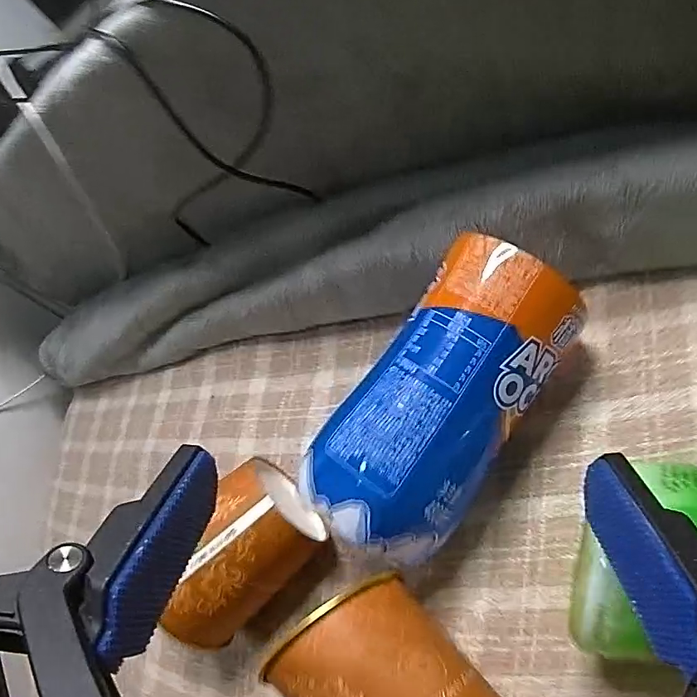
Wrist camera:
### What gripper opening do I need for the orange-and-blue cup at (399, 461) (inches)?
About 2.1 in

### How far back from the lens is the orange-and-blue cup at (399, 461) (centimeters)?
About 16.3 cm

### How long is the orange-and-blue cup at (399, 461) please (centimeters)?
About 12.0 cm

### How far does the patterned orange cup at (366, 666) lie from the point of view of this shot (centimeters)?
About 13.4 cm

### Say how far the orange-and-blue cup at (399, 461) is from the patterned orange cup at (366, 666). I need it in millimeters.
About 70 mm

